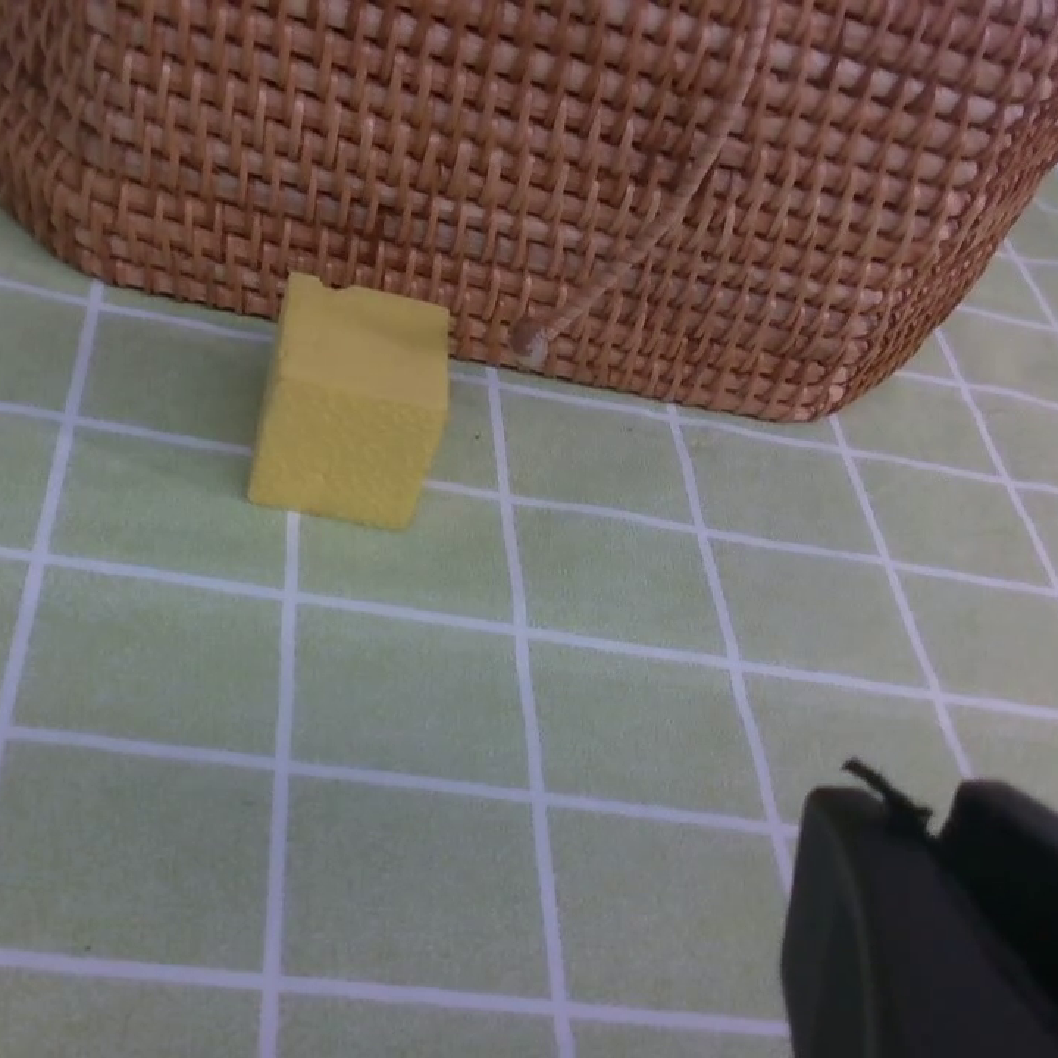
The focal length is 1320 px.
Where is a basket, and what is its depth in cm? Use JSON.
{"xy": [554, 149], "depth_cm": 26.4}
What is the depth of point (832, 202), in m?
0.273
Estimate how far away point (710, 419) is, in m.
0.333
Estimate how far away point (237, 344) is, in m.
0.296
